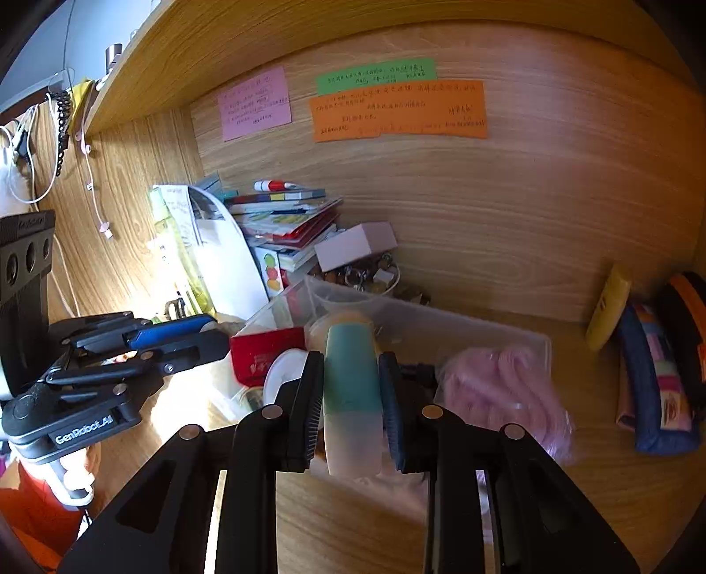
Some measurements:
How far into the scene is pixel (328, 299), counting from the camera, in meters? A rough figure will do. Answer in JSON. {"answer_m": 0.30}
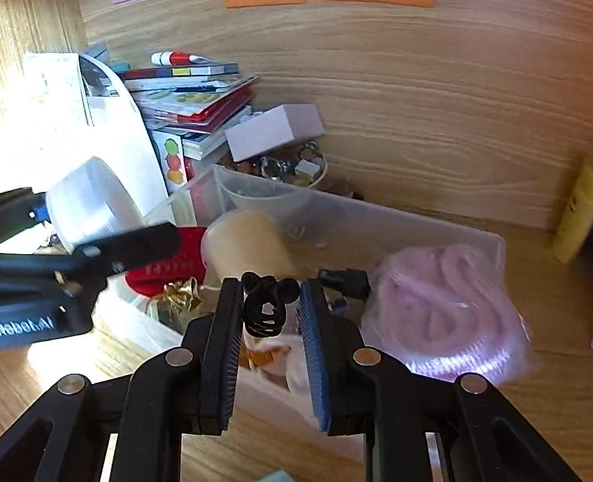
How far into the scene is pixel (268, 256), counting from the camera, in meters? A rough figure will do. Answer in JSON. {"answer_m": 0.25}
